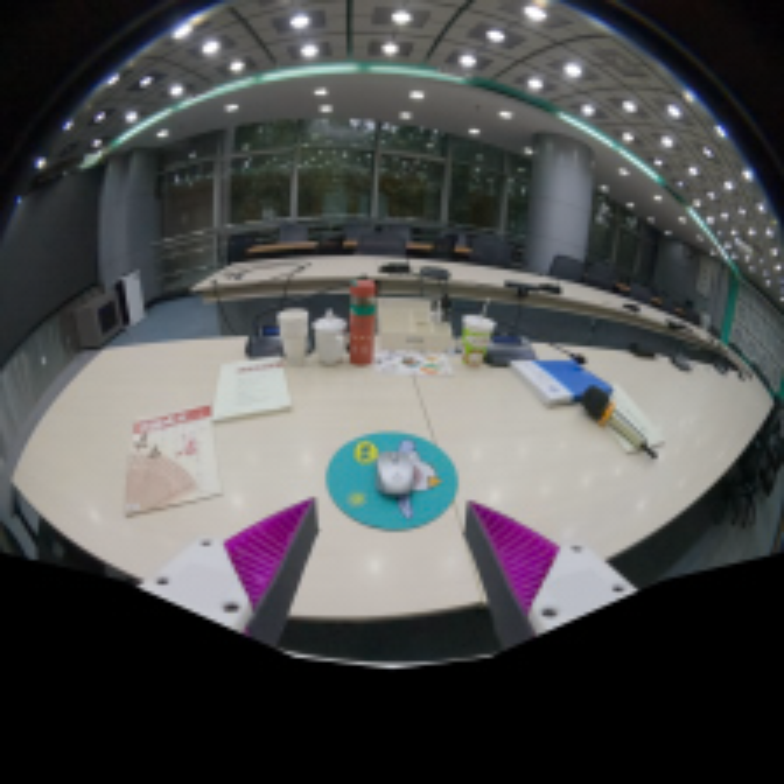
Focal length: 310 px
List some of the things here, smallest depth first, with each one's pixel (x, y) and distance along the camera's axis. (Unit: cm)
white computer mouse: [397, 477]; 45.2 cm
white booklet: [173, 460]; 46.0 cm
round teal mouse pad: [348, 474]; 49.7 cm
white booklet: [253, 386]; 68.1 cm
white paper cup: [295, 320]; 72.9 cm
red bottle: [362, 292]; 72.9 cm
white lidded mug: [292, 323]; 73.3 cm
white lidded mug: [330, 330]; 75.4 cm
blue book: [558, 383]; 77.0 cm
white paper cup: [295, 348]; 77.6 cm
white paper cup: [477, 330]; 79.6 cm
sticker sheet: [393, 362]; 85.5 cm
beige box: [404, 323]; 93.9 cm

